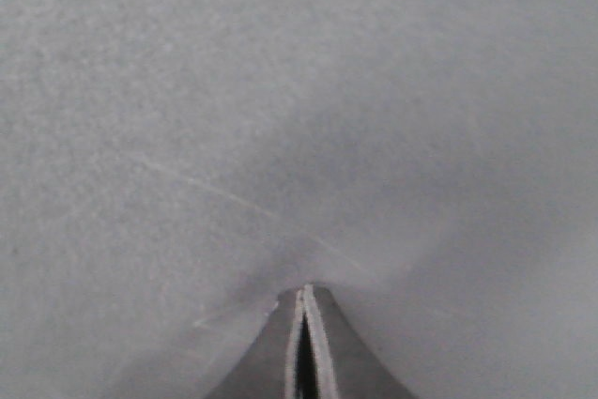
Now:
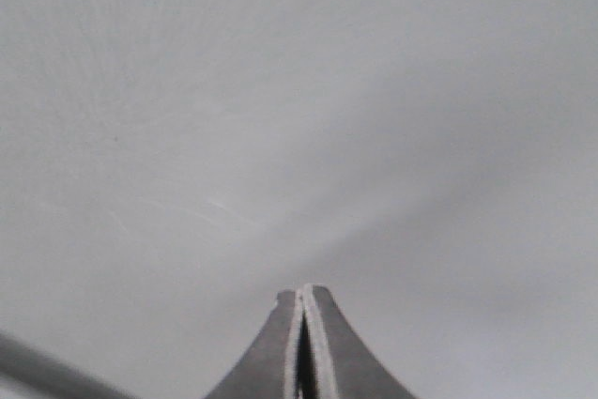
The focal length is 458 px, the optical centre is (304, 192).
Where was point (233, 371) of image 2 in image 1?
on the gripper
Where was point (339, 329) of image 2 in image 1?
on the gripper
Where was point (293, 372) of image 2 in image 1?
on the gripper
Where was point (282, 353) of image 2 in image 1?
on the gripper
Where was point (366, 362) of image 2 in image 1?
on the gripper
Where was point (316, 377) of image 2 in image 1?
on the gripper
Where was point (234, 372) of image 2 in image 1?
on the gripper
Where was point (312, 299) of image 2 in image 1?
on the gripper
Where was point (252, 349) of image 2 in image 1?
on the gripper
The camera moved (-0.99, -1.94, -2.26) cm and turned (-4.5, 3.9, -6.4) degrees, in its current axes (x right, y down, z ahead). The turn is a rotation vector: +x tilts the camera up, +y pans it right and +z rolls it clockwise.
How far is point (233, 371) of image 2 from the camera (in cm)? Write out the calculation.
Match in image 1: it moves with the camera, so can't triangulate
Depth ≈ 7.6 cm
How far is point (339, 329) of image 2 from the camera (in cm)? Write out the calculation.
Match in image 1: it moves with the camera, so can't triangulate
Depth ≈ 9.0 cm
